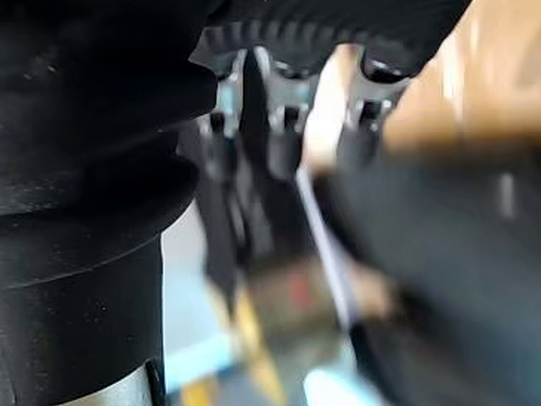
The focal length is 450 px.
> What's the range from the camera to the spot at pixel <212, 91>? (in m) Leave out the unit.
0.069
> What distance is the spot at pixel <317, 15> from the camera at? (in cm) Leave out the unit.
8.7
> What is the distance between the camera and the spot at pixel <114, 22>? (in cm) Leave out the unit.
5.0
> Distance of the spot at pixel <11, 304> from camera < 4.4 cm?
no
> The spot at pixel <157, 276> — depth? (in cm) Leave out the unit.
7.7
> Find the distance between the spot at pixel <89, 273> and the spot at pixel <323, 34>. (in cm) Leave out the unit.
6.8
